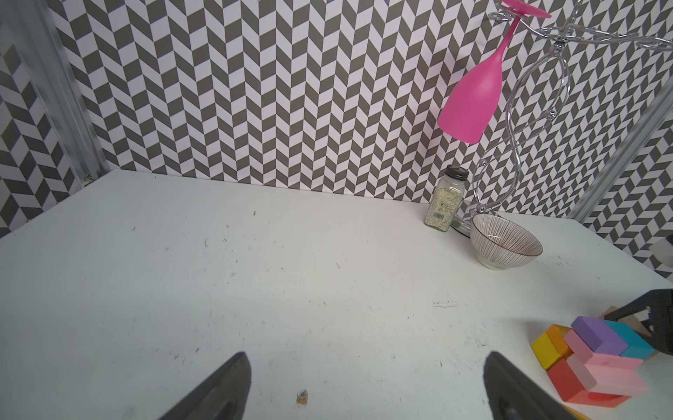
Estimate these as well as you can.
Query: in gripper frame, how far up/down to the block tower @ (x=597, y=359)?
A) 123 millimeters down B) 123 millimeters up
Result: A
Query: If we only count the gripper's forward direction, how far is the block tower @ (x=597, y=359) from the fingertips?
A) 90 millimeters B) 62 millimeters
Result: A
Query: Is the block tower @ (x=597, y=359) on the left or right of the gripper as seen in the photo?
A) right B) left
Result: A
